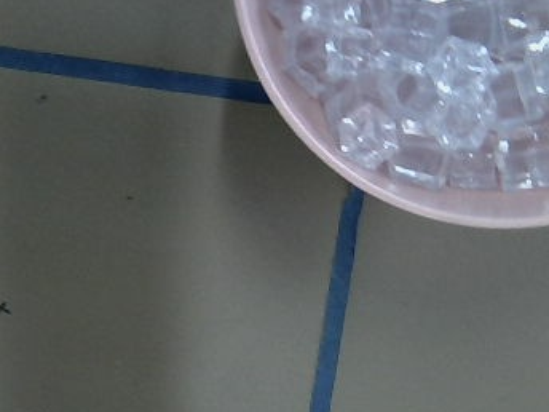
Could you estimate how far the spot at (323,26) is from the camera?
30.3 centimetres
Could you estimate how far the spot at (179,404) is from the camera?
36.6 centimetres
Could you estimate how far the spot at (32,286) is from the camera?
36.2 centimetres
Could you estimate how far the spot at (426,48) is from the camera?
29.9 centimetres
Could you estimate how far the spot at (497,146) is from the camera?
30.7 centimetres
Could you estimate how far the spot at (120,125) is from the camera?
36.0 centimetres
